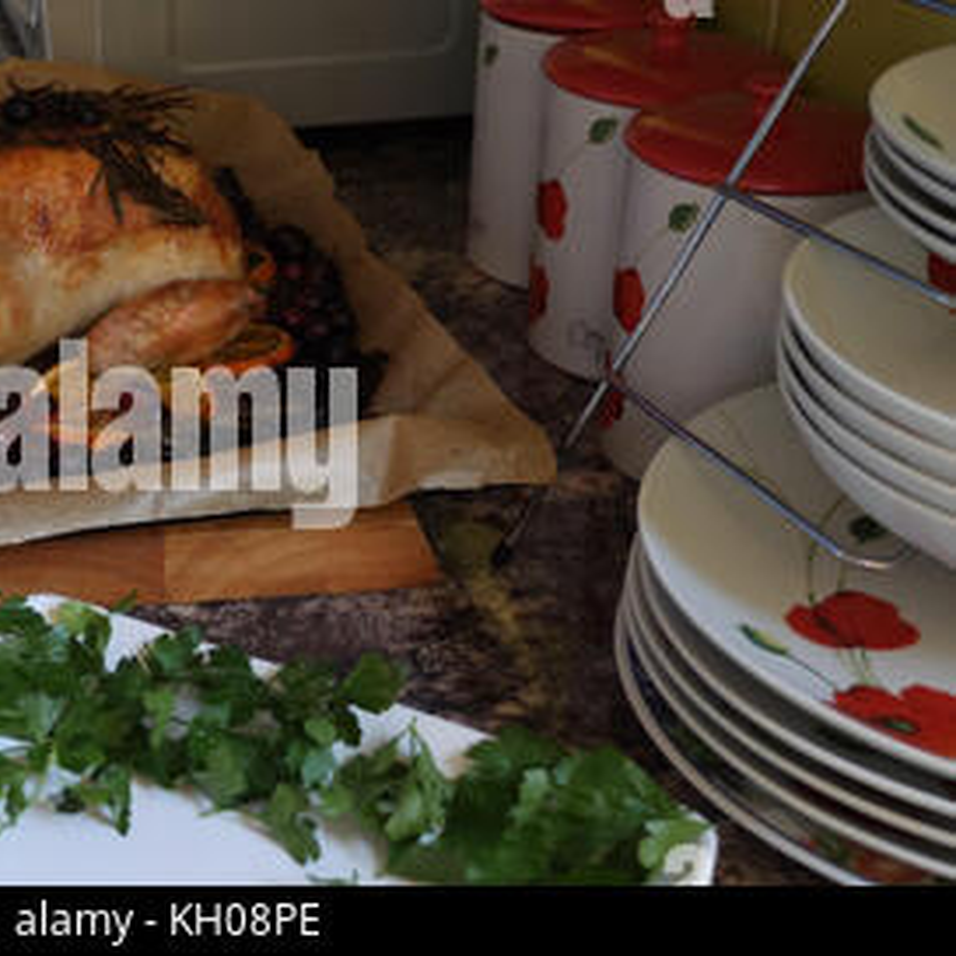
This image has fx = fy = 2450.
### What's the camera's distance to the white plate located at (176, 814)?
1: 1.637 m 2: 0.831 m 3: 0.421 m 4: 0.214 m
2

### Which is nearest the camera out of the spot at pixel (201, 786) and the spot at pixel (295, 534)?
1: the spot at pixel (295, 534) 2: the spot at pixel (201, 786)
2

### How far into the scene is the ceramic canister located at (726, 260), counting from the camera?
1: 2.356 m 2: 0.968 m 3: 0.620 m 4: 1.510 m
2

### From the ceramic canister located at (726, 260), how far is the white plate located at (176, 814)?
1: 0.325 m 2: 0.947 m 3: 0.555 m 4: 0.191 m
1

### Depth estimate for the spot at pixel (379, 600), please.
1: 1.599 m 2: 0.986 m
2

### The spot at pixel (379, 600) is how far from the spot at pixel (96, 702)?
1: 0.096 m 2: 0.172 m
2

